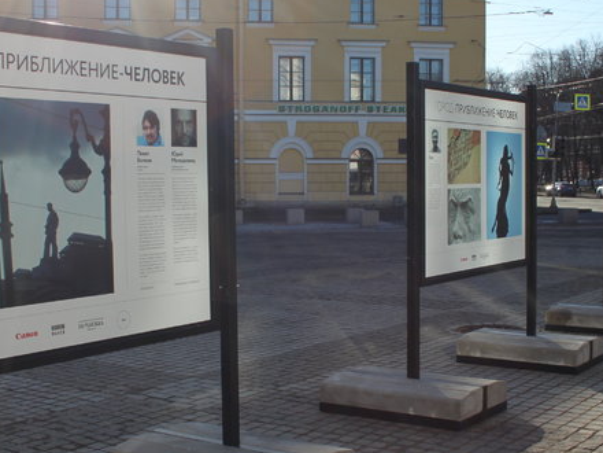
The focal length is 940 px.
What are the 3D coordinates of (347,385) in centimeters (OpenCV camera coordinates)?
(34, 117, 700)

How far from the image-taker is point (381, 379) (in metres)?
7.11

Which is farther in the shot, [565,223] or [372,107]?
[372,107]

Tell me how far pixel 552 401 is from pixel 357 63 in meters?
37.3

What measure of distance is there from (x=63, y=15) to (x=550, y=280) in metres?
30.9

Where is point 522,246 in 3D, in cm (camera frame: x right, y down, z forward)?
(209, 19, 890)

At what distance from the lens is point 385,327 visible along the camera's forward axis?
37.6ft

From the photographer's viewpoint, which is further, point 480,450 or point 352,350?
point 352,350

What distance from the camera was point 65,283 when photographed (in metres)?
4.48

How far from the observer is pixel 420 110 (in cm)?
715

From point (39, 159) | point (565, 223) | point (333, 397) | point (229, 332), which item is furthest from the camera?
point (565, 223)

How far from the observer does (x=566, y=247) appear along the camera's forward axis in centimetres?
2475

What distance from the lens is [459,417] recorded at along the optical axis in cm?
647

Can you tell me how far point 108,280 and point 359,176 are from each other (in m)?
39.5

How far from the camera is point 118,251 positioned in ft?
15.6

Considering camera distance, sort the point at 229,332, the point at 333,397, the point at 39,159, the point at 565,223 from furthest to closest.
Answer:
the point at 565,223 > the point at 333,397 > the point at 229,332 > the point at 39,159

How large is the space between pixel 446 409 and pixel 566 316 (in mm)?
4583

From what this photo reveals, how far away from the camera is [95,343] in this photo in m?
4.61

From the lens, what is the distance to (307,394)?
7.75m

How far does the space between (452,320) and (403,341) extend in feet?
5.90

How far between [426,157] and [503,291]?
843 centimetres

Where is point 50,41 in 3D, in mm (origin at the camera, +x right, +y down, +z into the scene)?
(-1158, -849, 4372)

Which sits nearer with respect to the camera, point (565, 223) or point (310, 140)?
point (565, 223)
